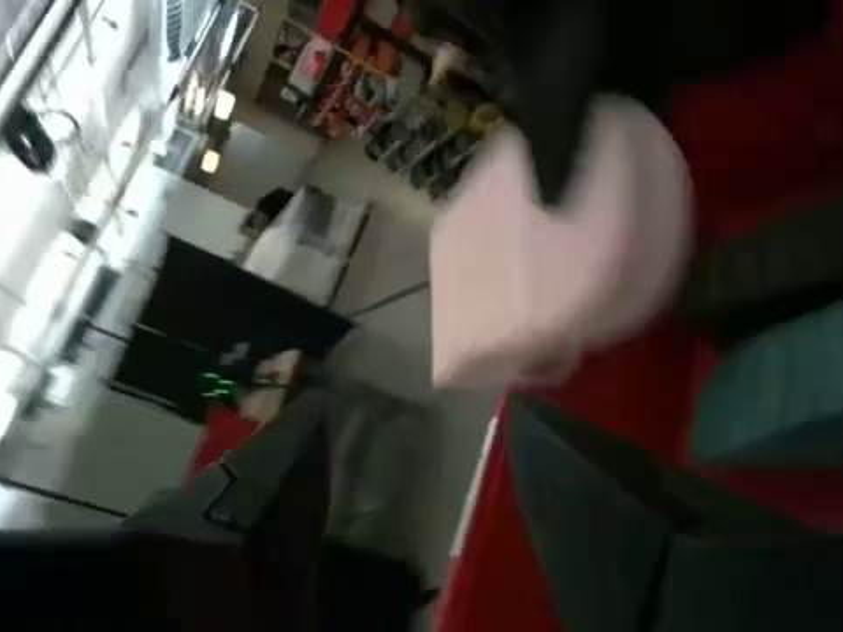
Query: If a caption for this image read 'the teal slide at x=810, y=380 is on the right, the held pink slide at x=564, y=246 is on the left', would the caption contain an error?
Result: No
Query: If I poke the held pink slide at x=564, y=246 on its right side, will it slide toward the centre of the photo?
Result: Yes
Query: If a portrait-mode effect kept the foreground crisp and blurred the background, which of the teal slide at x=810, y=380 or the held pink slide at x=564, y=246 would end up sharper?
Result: The held pink slide
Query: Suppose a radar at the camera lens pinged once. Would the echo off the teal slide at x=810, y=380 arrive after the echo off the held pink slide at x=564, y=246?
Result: Yes
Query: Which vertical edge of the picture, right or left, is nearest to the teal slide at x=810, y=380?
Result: Right
